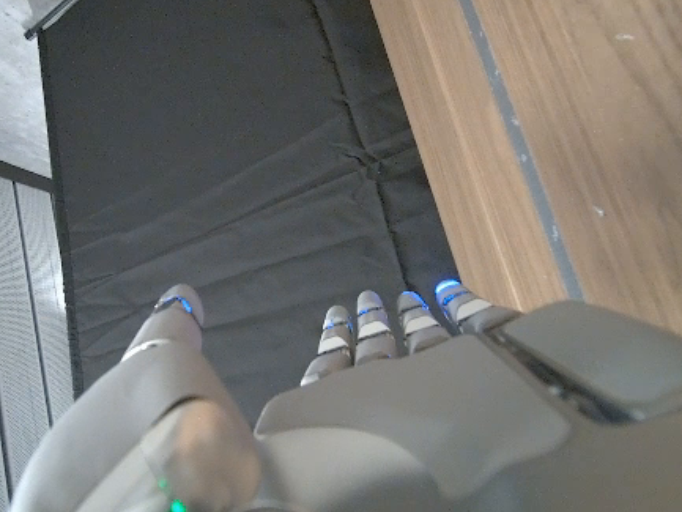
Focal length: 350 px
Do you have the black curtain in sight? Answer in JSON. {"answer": true}
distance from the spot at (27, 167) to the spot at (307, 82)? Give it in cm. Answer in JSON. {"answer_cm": 162.5}
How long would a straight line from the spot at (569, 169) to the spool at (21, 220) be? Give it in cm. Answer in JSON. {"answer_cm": null}
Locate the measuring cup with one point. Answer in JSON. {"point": null}
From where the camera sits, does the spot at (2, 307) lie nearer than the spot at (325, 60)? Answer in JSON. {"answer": false}
